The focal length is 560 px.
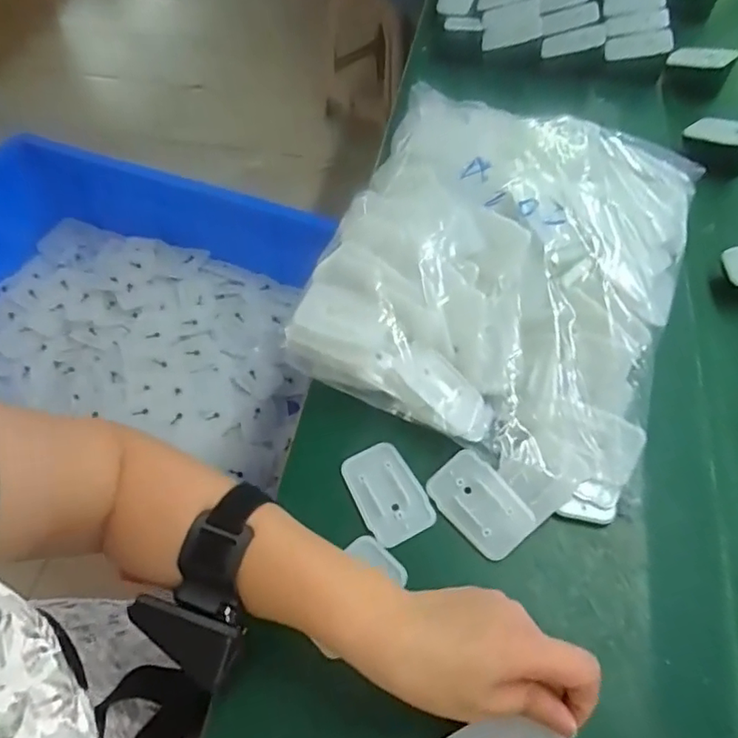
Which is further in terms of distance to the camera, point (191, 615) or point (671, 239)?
point (671, 239)

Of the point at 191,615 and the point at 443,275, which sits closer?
the point at 191,615

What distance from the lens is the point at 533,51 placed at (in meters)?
0.612

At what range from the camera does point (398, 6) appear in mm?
1335

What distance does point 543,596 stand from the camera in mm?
350

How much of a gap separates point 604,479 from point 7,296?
759 mm

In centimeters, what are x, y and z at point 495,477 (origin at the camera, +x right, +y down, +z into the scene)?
(8.6, 7.4, 37.9)

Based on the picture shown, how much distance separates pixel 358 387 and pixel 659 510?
0.220 m

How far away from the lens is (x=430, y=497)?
381 mm

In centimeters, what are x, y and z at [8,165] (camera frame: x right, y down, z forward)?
(-46.8, -26.5, 72.2)

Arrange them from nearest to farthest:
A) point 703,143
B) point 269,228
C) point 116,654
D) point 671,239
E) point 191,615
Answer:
point 191,615
point 116,654
point 671,239
point 703,143
point 269,228

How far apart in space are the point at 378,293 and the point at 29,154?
0.586 metres

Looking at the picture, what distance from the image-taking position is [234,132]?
1725mm

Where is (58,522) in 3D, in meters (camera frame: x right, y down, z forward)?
(-0.163, 0.080, 0.291)

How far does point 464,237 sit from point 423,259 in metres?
0.041

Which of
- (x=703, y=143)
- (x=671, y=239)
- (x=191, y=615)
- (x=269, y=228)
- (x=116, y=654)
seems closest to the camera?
(x=191, y=615)

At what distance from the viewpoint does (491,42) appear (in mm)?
621

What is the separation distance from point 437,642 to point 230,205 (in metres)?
0.599

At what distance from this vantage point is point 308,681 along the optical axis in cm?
33.3

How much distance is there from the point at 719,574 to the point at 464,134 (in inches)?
14.51

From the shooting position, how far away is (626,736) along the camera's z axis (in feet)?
1.012

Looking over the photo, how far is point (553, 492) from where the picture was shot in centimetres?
36.9

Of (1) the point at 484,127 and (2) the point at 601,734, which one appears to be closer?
(2) the point at 601,734
